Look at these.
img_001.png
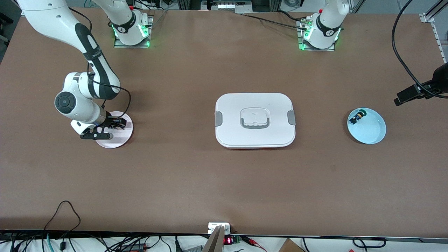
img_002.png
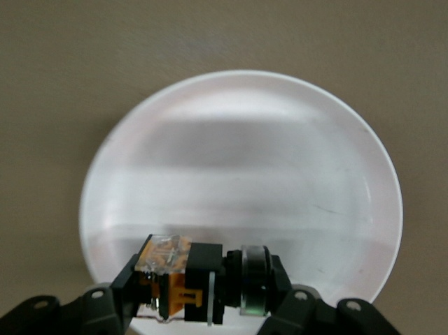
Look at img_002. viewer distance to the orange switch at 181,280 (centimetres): 12.2
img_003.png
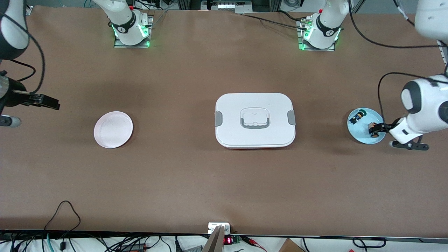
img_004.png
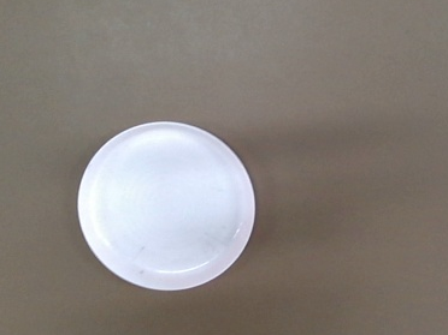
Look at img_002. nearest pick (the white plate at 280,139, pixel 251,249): pixel 251,249
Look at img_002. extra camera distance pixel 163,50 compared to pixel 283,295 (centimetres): 3.5
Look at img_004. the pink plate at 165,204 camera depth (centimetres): 51.1
